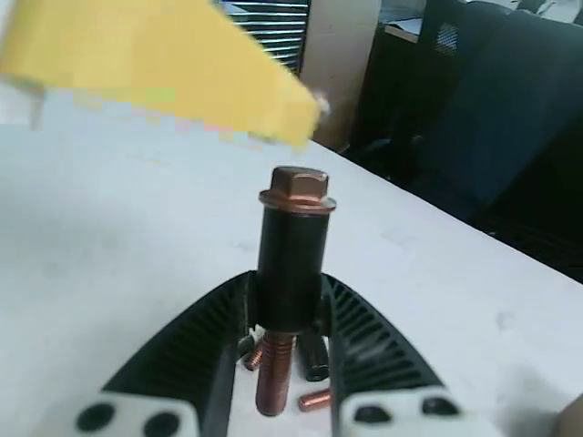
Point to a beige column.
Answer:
(342, 64)

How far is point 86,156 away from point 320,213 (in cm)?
34.7

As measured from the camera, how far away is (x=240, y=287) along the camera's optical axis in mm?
112

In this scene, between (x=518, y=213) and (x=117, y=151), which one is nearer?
(x=117, y=151)

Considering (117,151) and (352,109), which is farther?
(352,109)

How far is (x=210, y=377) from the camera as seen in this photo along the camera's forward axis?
0.08 metres

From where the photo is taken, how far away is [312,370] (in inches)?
9.54

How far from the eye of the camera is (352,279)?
1.080 ft

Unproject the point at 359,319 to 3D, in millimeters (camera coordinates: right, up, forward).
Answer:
(14, -25, 101)

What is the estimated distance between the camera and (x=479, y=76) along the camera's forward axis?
440mm

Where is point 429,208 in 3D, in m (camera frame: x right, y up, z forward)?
(0.141, 0.011, 0.449)

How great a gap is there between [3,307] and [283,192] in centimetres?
22.4

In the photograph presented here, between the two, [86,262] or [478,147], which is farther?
[478,147]

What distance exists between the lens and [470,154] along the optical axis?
451 millimetres

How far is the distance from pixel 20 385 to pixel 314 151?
0.37 meters

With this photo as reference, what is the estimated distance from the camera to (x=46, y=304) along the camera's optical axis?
0.819 ft

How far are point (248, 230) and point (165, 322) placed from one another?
0.11 meters

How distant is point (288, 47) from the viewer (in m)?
1.01
